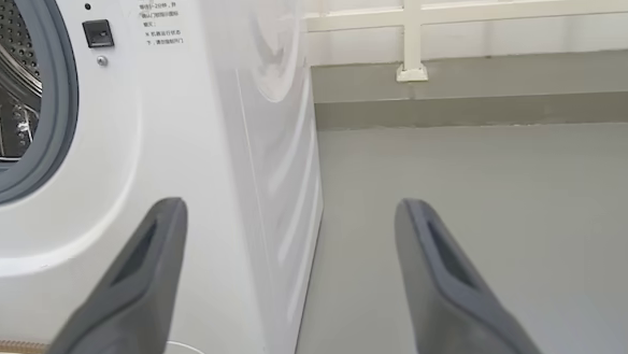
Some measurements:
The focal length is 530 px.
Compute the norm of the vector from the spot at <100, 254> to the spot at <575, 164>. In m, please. 0.796 m or so.
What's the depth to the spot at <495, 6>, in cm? I'd estimate 103.4 cm.
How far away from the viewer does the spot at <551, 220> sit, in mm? 825 mm from the camera.
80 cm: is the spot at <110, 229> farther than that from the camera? no
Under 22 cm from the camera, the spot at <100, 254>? no
